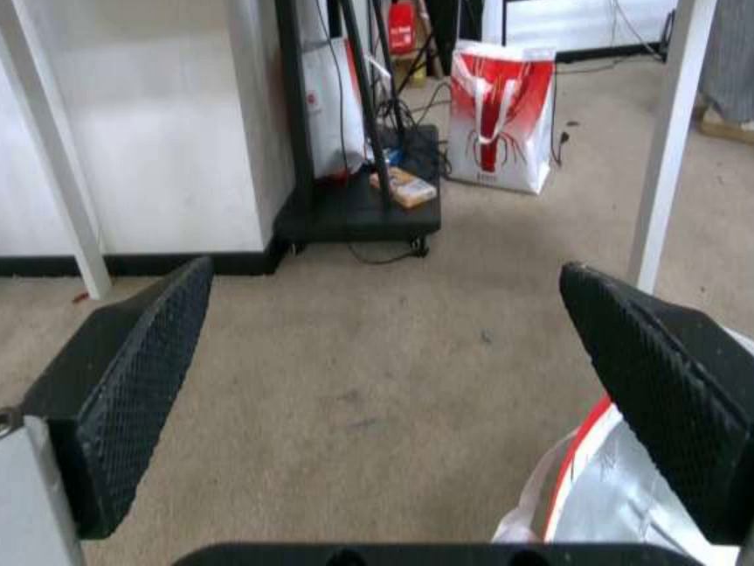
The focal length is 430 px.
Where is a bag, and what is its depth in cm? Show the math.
Position in the image: (502, 86)
Edges: (451, 115), (551, 120)
Size in pixels = √((551 - 451)² + (120 - 115)²) = 100 px
Actual size ≈ 27.6 cm
Distance = focal length × actual size / size in pixels = 430 × 27.6 / 100 = 118.7 cm
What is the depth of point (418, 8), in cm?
248.1
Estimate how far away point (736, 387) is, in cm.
7.1
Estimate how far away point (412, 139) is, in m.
1.393
